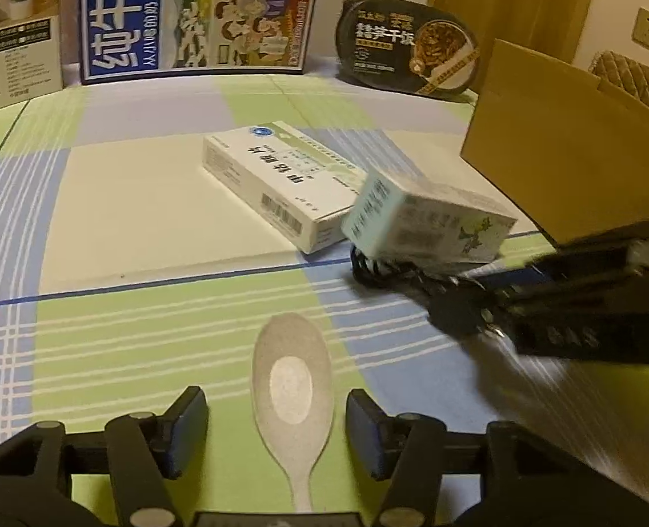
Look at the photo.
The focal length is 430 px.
Input: Would the white medicine box located at [428, 220] be farther from the viewpoint than the small product box located at [3, 28]?
Output: no
Input: Which of the two, the black instant-meal bowl located at [408, 48] or the pale spoon located at [292, 387], is further from the camera?
Output: black instant-meal bowl
Input: What's the camera's distance to the spot at [351, 291] (m)? No need to be exact. Just the number.
Output: 0.23
Input: Measure the white medicine box located at [428, 220] to the small product box located at [3, 28], straight line. (Unit: m) No need to be exact. Just the number.
Output: 0.44
Input: Tell me how far into the scene the open brown cardboard box located at [588, 153] sits, measured from the camera. (Unit: m) No need to be exact. Just the number.
Output: 0.27
Input: What's the distance to the spot at [265, 383] from the camera position (m)? No need to be exact. Just the number.
Output: 0.17
Input: Say which is more distant from the camera: the spot at [333, 169] or the spot at [393, 334].
Output: spot at [333, 169]
